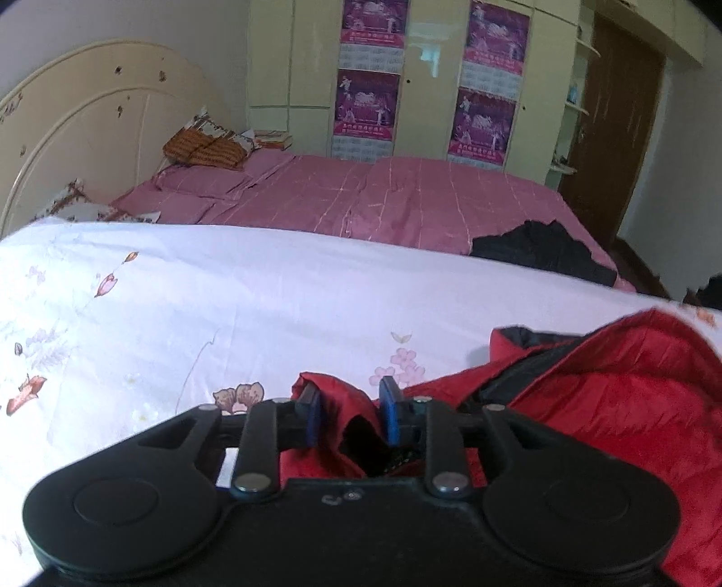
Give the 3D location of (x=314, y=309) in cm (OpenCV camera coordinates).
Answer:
(-3.4, 0.3, 26.6)

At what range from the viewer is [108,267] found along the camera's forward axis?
0.891ft

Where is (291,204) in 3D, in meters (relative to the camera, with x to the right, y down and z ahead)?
(-0.219, -0.344, 1.087)

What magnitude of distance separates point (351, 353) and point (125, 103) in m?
1.26

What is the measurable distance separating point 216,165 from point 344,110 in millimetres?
990

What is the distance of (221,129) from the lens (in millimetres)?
1343

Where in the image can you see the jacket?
(609, 407)

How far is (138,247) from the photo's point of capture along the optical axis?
0.30 meters

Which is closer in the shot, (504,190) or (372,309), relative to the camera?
(372,309)

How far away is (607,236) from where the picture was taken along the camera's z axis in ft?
8.19

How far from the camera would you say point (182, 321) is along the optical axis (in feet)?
0.78

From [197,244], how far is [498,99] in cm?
207.2

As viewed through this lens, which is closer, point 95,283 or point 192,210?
point 95,283

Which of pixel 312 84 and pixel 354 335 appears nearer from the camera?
pixel 354 335

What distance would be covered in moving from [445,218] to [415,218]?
13.6cm

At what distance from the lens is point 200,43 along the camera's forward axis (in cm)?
110.6

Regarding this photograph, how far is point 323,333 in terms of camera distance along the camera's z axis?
0.821 ft

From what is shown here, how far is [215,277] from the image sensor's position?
27.9cm
